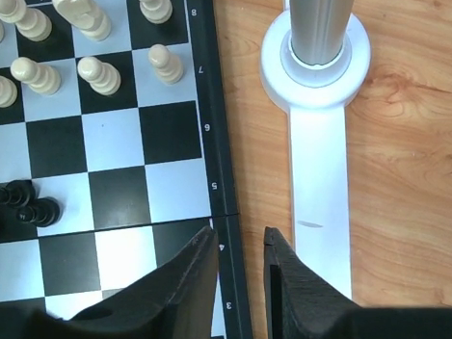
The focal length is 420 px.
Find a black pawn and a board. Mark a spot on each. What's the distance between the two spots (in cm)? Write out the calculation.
Black pawn: pixel (39, 214), depth ≈ 21.1 cm
Board: pixel (122, 154), depth ≈ 22.6 cm
Difference across the image ≈ 5.0 cm
Depth difference = 22.6 - 21.1 = 1.5 cm
Straight-line distance = sqrt(difference across the image^2 + depth difference^2) = sqrt(5.0^2 + 1.5^2) = 5.2 cm
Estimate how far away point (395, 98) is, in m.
0.239
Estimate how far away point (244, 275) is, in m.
0.224
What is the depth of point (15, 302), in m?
0.225
